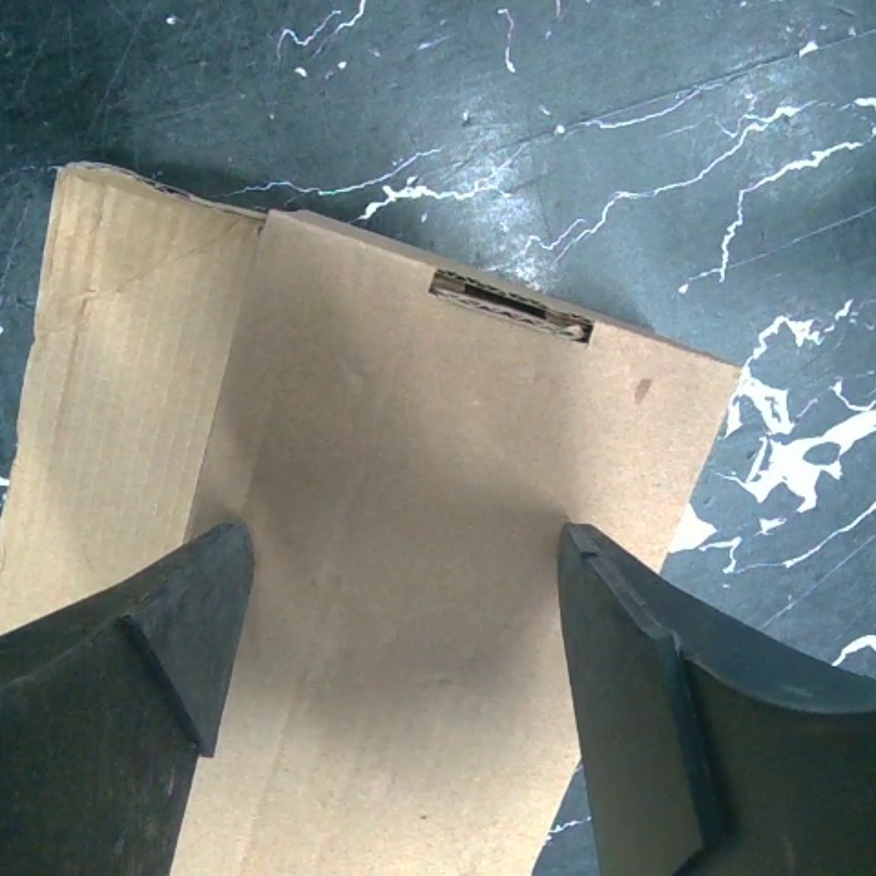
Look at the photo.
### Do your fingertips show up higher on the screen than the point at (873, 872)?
Yes.

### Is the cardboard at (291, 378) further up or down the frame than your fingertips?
Up.

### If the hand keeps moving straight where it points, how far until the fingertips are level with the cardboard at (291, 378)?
0.018 m.

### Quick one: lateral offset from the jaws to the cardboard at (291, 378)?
Left 0.018 m.

